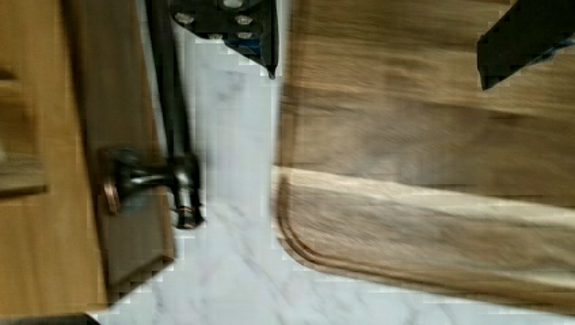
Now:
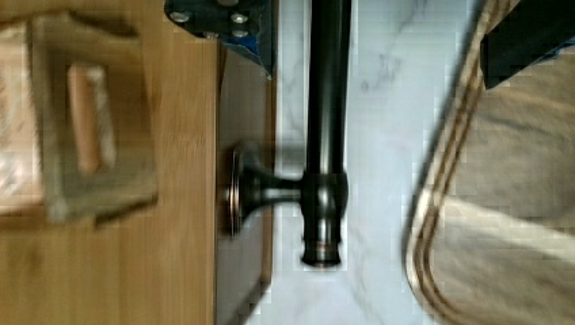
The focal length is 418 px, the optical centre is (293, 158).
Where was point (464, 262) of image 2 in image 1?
[312, 215]
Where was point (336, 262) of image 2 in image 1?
[200, 220]
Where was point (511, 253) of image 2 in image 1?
[344, 202]
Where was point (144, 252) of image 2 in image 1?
[44, 231]
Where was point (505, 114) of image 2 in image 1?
[319, 100]
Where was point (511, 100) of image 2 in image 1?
[321, 90]
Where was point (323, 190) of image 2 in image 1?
[178, 168]
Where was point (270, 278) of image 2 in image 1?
[173, 257]
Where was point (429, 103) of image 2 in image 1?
[270, 102]
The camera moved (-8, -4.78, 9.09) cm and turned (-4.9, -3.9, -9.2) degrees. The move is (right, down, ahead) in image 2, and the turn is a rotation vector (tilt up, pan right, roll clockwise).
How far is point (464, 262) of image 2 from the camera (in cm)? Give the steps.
Same point in image 1: (312, 215)
Lens distortion: small
Without the rotation = (312, 215) rotated by (4.9, 3.9, 9.2) degrees = (334, 184)
Disparity in x = 334 − 464 = -130 px
Pixels from centre = 334 − 293 = 41 px
Depth = (focal length × move right − pixels from centre × move ahead) ÷ disparity = (418 × (-8) − 41 × 9.09) ÷ (-130) = (-3344 − 372.69) ÷ (-130) = -3716.69 ÷ (-130) = 28.6 cm
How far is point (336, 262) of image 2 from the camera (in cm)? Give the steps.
Same point in image 1: (200, 220)
Lens distortion: small
Without the rotation = (200, 220) rotated by (4.9, 3.9, 9.2) degrees = (224, 170)
Disparity in x = 224 − 336 = -112 px
Pixels from centre = 224 − 293 = -69 px
Depth = (focal length × move right − pixels from centre × move ahead) ÷ disparity = (418 × (-8) − (-69) × 9.09) ÷ (-112) = (-3344 − (-627.21)) ÷ (-112) = -2716.79 ÷ (-112) = 24.3 cm
